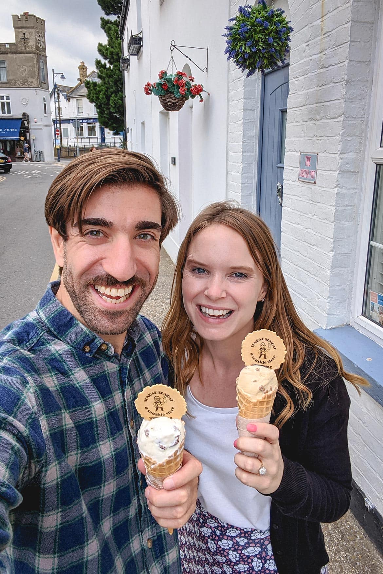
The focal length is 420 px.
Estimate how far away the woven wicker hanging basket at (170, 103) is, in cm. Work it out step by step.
Opposite edges: (158, 99), (186, 99)
Real size ≈ 37.4 cm
Size in pixels = 186 - 158 = 28 px
Depth = focal length * real size / size in pixels = 420 * 37.4 / 28 = 561.0 cm
